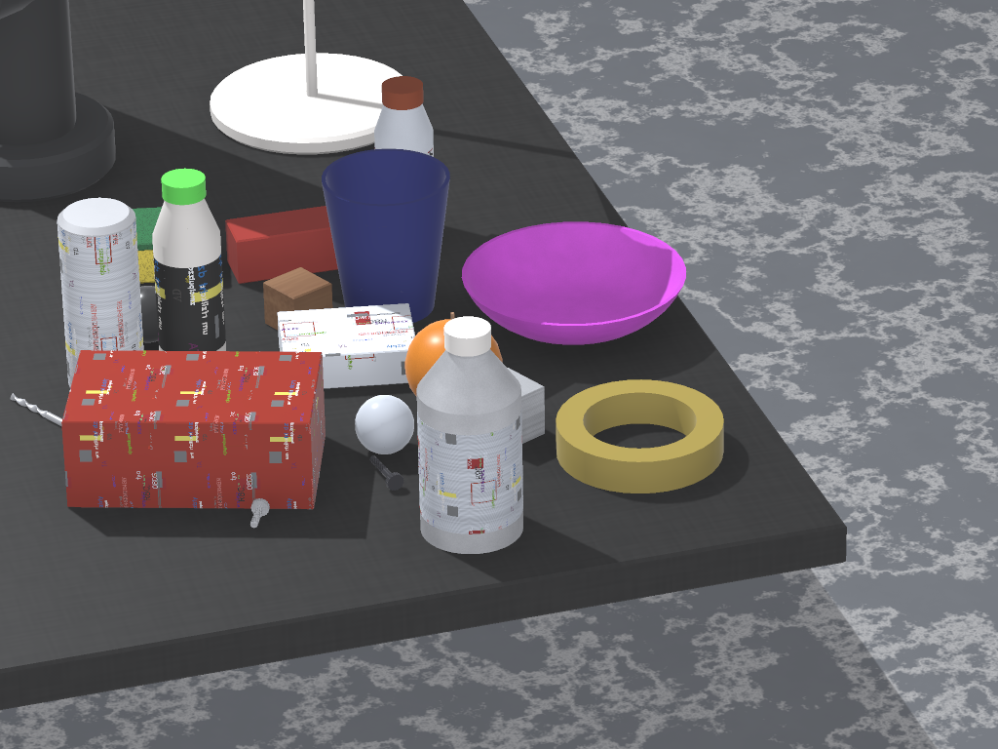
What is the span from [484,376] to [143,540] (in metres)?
0.255

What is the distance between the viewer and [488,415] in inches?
117.05

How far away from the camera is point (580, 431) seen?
10.200ft

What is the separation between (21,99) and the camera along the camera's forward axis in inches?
136.26

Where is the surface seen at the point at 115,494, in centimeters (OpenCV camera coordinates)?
(-25.2, 7.9, 307.3)

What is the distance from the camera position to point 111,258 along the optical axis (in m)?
3.150

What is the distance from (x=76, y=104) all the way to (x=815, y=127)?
5.692 feet

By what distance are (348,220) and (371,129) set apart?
11.98 inches

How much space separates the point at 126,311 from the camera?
3175 millimetres

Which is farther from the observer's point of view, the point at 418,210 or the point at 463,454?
the point at 418,210

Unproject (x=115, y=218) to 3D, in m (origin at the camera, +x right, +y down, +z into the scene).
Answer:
(-0.259, -0.105, 3.151)

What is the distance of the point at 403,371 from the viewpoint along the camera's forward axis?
10.548 ft

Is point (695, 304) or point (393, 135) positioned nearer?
point (393, 135)

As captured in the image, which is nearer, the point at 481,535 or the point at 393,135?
the point at 481,535

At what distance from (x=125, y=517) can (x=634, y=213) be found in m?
1.953

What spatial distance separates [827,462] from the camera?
4.492 meters

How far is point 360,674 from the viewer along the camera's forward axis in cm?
417.5
